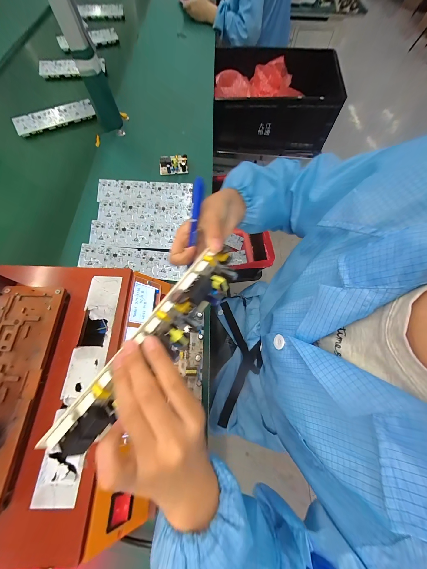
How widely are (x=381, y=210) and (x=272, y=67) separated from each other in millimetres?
1108

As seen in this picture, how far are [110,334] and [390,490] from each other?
33.6 centimetres

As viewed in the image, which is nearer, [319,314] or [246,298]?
[319,314]

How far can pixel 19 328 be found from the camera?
10.76 inches

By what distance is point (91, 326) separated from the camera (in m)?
0.337

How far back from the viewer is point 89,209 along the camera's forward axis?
0.512m

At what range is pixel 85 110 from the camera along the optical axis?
603 mm

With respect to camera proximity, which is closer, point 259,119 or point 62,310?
point 62,310

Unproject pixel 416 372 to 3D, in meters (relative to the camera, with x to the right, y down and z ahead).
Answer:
(0.149, 0.064, 0.138)

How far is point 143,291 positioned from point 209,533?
0.979 ft

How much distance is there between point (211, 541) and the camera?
15.6cm

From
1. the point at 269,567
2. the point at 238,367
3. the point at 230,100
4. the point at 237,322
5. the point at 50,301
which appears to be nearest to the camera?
the point at 269,567

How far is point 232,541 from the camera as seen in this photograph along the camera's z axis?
0.156 m

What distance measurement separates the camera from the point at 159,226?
1.449ft

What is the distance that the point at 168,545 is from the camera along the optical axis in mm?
163

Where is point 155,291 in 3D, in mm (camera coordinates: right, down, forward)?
(-112, 13, 364)

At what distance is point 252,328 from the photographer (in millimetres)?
475

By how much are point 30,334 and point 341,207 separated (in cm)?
45.8

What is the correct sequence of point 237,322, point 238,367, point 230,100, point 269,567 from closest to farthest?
1. point 269,567
2. point 238,367
3. point 237,322
4. point 230,100

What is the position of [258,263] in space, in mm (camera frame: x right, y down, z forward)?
(149, -70, 628)

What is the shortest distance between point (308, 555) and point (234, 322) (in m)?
0.395

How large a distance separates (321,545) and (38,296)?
1.439 ft
